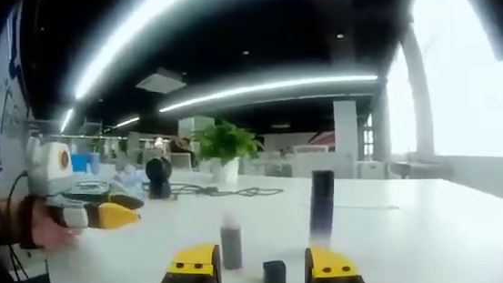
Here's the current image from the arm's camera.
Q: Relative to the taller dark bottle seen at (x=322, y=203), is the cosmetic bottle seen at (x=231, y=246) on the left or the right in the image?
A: left
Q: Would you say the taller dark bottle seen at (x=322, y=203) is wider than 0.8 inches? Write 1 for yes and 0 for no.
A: 1
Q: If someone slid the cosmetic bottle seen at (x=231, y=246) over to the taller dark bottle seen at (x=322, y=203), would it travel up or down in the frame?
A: up
